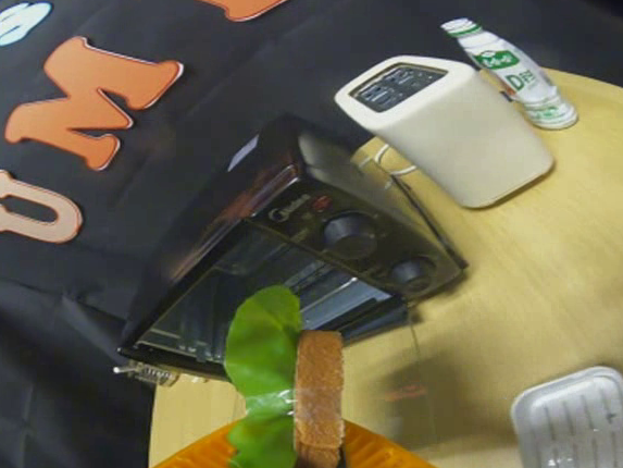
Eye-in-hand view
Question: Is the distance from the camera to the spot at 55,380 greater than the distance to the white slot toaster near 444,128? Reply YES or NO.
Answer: YES

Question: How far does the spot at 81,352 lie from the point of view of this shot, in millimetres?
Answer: about 953 millimetres

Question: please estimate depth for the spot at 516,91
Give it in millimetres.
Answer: about 296 millimetres

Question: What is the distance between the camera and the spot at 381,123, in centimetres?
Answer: about 27.3 centimetres

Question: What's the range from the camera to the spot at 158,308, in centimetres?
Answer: about 31.6 centimetres

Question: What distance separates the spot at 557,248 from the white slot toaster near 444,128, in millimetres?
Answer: about 141 millimetres

